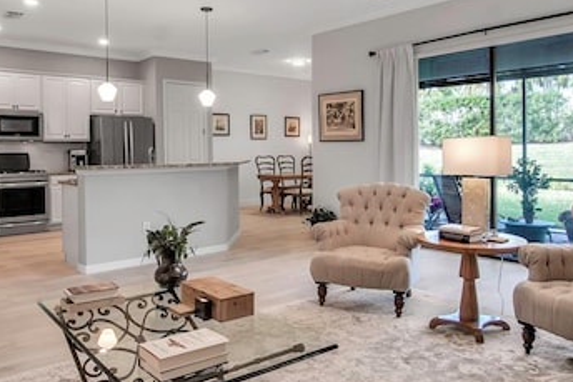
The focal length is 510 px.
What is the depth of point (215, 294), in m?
2.287
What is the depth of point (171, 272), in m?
2.582
